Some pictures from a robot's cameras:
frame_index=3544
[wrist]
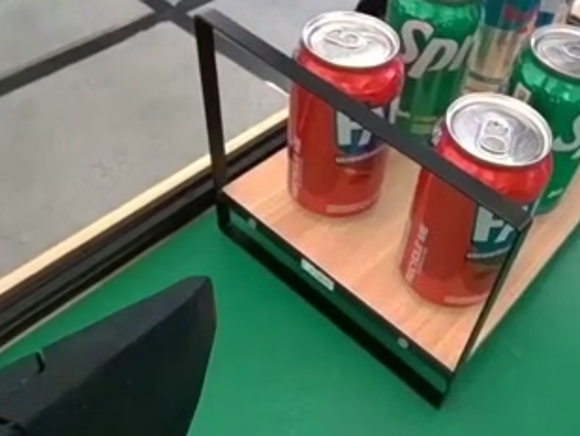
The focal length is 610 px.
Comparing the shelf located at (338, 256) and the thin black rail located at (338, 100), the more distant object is the shelf.
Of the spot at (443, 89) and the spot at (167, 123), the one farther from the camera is the spot at (167, 123).
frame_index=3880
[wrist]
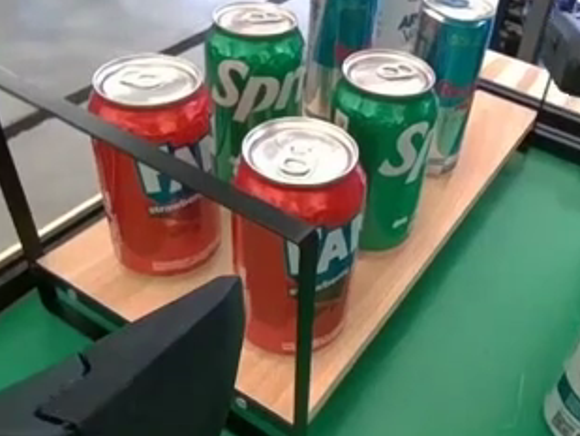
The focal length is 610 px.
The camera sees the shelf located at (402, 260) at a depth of 41.6 centimeters.
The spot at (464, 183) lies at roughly 49.1 centimeters from the camera.
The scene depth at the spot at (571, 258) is 49.5 centimeters.
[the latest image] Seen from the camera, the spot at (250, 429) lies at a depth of 36.4 centimeters.
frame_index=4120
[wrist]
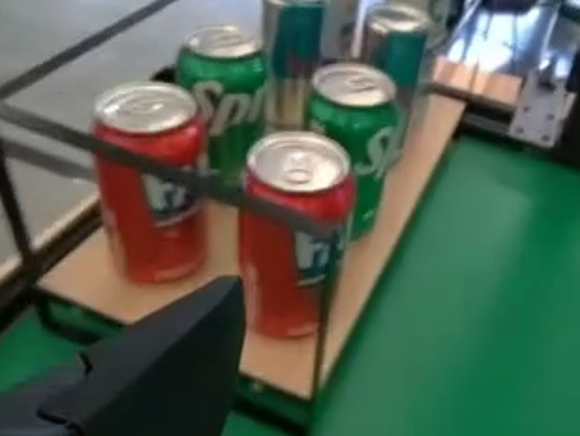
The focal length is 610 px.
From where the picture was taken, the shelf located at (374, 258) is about 46.9 centimeters away.
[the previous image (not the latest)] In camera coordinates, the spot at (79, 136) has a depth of 216.4 centimeters.
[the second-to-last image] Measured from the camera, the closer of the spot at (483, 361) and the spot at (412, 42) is the spot at (483, 361).
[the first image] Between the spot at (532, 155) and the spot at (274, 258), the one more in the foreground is the spot at (532, 155).
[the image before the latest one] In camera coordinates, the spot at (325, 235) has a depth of 28.7 centimeters.
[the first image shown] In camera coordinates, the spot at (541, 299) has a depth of 43.9 centimeters.
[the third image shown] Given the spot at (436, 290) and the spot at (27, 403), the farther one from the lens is the spot at (436, 290).
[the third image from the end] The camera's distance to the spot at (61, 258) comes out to 42.9 centimeters.
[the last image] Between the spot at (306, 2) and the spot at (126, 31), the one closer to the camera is the spot at (306, 2).
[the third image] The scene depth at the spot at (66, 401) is 6.7 centimeters.
